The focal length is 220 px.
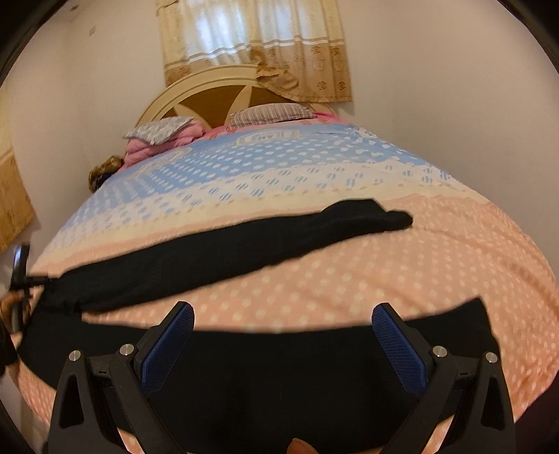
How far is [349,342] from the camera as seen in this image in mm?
163

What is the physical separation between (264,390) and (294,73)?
6.188 ft

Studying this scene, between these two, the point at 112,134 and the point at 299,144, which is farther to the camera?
the point at 112,134

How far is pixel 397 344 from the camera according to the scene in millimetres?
74

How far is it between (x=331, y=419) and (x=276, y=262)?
191 millimetres

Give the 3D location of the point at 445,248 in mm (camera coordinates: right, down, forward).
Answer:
(229, 25, 233)

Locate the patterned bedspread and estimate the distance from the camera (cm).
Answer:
(385, 265), 22.8 cm

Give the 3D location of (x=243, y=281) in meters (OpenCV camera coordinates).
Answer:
(-0.042, 0.064, 0.247)

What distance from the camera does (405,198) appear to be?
38.1cm

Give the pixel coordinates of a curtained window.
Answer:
(258, 41)

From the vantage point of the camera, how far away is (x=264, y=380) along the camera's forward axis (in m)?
0.15

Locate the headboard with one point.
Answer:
[217,101]

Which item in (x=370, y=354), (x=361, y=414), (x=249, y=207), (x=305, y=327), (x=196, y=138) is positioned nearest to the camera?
(x=361, y=414)

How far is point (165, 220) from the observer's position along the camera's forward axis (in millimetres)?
439

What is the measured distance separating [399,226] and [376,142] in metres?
0.59

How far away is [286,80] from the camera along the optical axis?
4.706 feet

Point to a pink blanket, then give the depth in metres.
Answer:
[156,144], 1.174 metres

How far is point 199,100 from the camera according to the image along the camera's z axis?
145.8 centimetres

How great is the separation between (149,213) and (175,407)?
48.1cm

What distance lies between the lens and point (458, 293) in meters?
0.17

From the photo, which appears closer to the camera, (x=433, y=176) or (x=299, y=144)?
(x=433, y=176)
